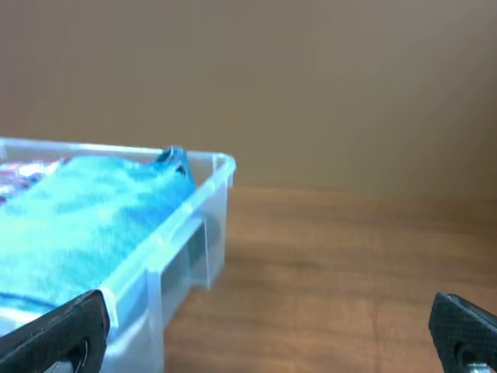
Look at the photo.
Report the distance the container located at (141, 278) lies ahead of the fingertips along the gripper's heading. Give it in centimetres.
10.7 cm.
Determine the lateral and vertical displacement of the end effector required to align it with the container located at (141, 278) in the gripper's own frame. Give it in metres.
Left: 0.093 m, down: 0.080 m.
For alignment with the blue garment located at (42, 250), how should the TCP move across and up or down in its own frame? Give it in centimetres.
Left: 18.4 cm, down: 8.3 cm.
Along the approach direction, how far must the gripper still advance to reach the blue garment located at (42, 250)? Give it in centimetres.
14.3 cm.
